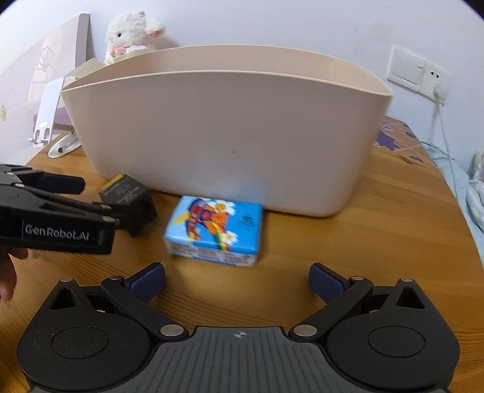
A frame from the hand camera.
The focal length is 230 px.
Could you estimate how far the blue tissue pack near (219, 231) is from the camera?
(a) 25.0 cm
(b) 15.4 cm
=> b
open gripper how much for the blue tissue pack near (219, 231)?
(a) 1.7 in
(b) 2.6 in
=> b
